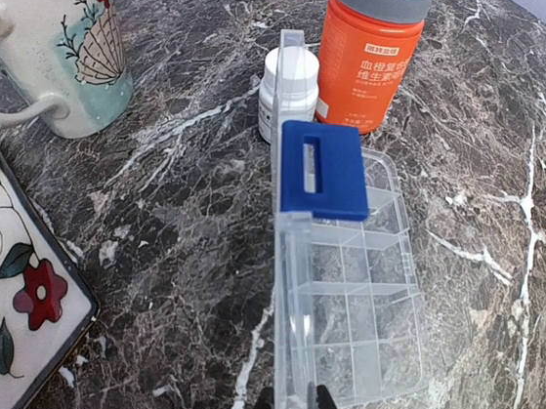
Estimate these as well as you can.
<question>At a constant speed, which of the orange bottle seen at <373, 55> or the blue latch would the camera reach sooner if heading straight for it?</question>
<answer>The blue latch.</answer>
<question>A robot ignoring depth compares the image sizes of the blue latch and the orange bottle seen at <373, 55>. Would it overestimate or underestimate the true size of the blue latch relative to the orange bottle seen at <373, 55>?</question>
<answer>Overestimate.</answer>
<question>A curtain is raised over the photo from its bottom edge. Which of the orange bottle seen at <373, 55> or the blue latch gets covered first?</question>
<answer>The blue latch.</answer>
